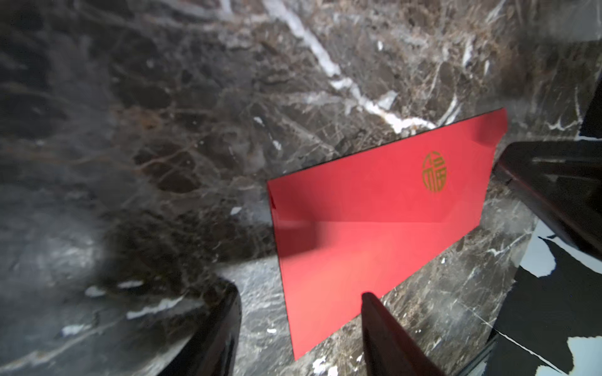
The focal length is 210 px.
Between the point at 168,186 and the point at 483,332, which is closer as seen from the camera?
the point at 168,186

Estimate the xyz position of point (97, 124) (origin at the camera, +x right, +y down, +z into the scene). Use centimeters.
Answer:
(-5.5, -1.5, 5.8)

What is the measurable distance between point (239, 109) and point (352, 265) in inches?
4.30

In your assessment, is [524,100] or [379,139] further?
[524,100]

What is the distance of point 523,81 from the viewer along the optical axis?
7.34 inches

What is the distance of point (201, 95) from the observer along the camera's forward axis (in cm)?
6.9

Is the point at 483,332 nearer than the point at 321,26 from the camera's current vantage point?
No

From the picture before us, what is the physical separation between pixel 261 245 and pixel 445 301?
0.26 meters

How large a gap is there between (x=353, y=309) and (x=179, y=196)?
0.14 meters

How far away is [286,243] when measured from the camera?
10.2 centimetres

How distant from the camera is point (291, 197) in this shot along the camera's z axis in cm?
9.6

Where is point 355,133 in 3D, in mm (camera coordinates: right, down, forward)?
(30, -23, 105)

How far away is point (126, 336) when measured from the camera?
0.08m

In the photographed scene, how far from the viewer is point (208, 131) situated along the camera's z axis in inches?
2.85

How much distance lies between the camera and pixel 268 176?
0.289 feet

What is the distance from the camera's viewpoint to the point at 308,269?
11.5 centimetres

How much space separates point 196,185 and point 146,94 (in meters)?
0.03
